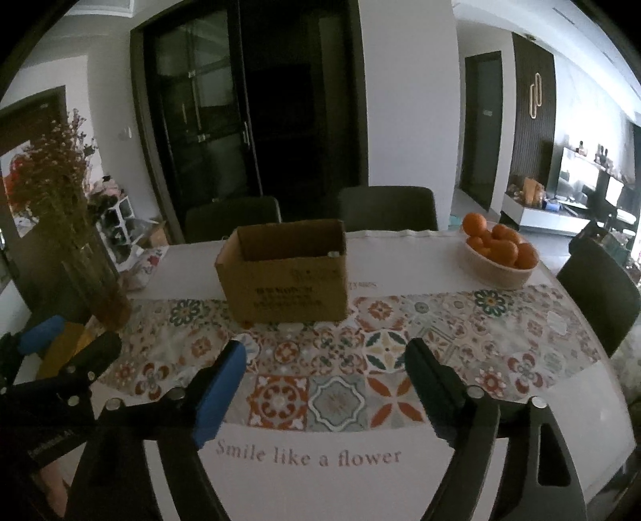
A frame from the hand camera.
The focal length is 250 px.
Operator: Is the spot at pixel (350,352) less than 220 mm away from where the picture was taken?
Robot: no
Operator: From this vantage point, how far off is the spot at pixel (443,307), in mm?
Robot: I'd say 489 mm.
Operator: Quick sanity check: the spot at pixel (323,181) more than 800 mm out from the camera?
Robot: yes
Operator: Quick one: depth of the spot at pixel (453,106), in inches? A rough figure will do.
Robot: The depth is 43 in.
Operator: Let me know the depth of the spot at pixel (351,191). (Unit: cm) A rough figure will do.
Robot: It's 79 cm away.
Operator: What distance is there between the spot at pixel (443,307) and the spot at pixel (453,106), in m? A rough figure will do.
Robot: Estimated: 1.38 m.
